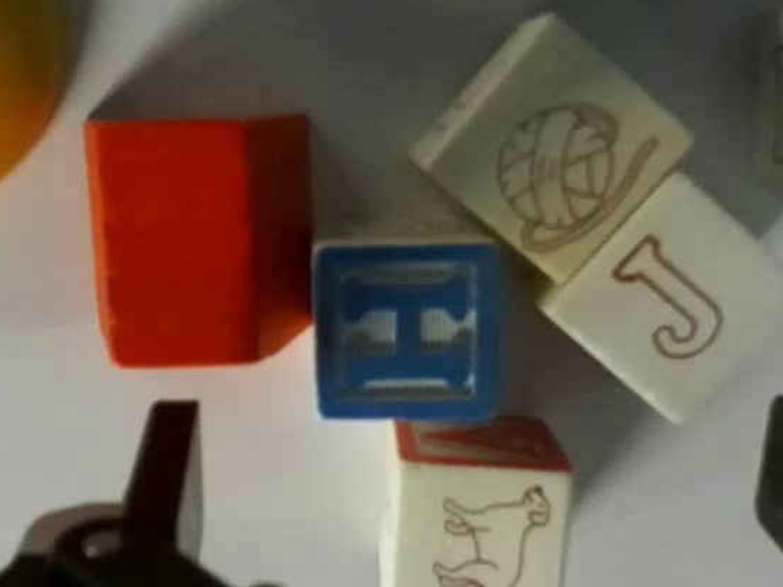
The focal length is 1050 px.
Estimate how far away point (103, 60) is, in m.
0.189
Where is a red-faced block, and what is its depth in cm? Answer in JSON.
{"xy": [203, 234], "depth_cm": 16.2}
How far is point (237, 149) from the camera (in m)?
0.160
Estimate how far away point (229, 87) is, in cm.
19.0
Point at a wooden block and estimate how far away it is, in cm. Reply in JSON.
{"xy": [686, 292], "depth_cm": 16.5}
